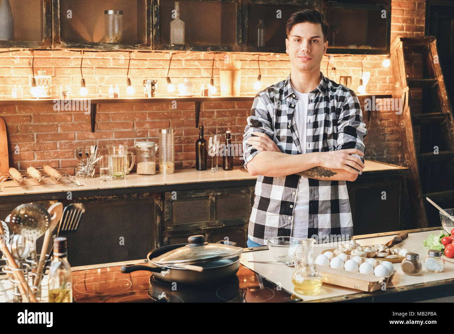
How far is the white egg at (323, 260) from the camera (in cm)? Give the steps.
Endpoints: (315, 261), (329, 261)
Physical size ≈ 5.0 cm
Apparent size = 329 − 315 = 14 px
Focal length ≈ 470 px
Depth = focal length × physical size / apparent size = 470 × 5.0 / 14 = 167.9 cm
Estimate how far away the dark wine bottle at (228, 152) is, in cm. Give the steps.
Endpoints: (228, 129), (227, 170)
Physical size ≈ 32.4 cm
Apparent size = √((228 − 227)² + (170 − 129)²) = 41 px
Depth = focal length × physical size / apparent size = 470 × 32.4 / 41 = 371.4 cm
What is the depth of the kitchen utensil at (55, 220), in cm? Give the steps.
Endpoints: (57, 202), (33, 285)
Physical size ≈ 23.4 cm
Apparent size = √((57 − 33)² + (285 − 202)²) = 86 px
Depth = focal length × physical size / apparent size = 470 × 23.4 / 86 = 127.9 cm
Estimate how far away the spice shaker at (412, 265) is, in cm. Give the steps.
Endpoints: (411, 252), (411, 275)
Physical size ≈ 7.9 cm
Apparent size = 275 − 252 = 23 px
Depth = focal length × physical size / apparent size = 470 × 7.9 / 23 = 161.4 cm
